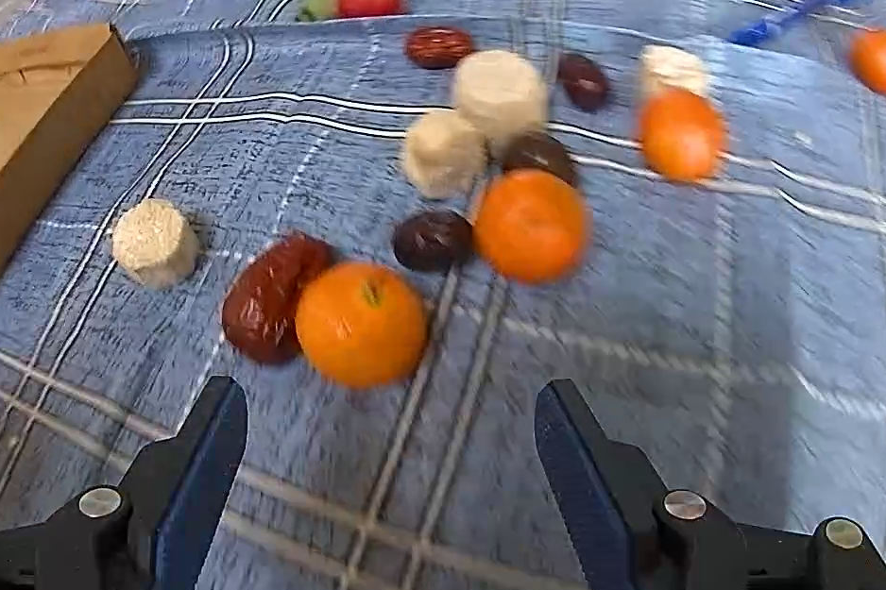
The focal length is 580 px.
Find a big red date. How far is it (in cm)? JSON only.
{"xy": [269, 303], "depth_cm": 16.8}
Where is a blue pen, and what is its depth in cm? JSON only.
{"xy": [796, 10], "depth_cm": 22.3}
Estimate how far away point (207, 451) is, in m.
0.09
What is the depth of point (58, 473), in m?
0.17
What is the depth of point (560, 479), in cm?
9.6
